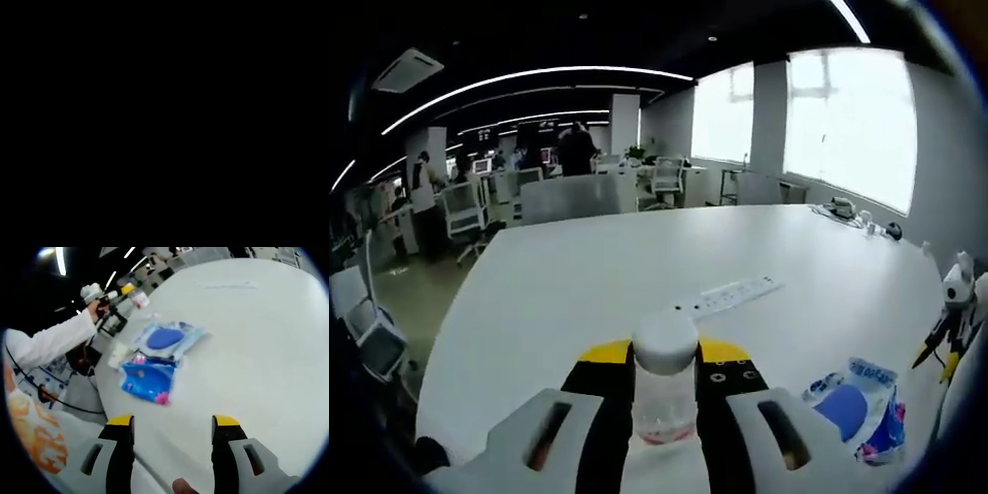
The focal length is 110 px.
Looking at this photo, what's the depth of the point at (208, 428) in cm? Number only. 13.3
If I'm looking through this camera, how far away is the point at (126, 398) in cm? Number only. 26.6
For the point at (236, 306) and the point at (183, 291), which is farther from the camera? point at (183, 291)
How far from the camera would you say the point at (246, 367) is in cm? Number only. 13.9
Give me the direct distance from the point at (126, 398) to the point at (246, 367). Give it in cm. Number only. 27.9
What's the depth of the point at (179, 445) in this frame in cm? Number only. 14.0
